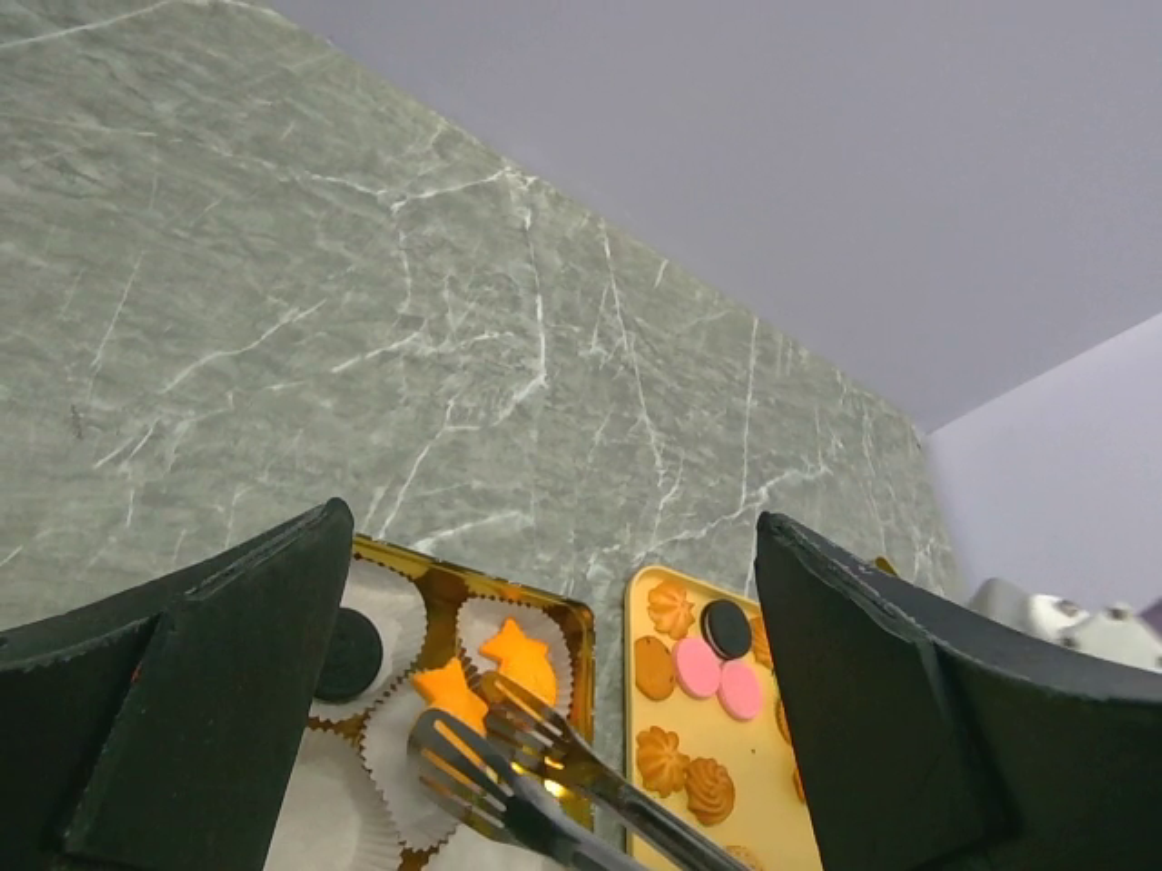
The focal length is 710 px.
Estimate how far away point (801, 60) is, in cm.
62.7
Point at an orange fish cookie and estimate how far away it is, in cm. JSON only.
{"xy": [518, 654], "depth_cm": 42.2}
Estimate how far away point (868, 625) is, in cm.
9.3
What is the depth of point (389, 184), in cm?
58.0
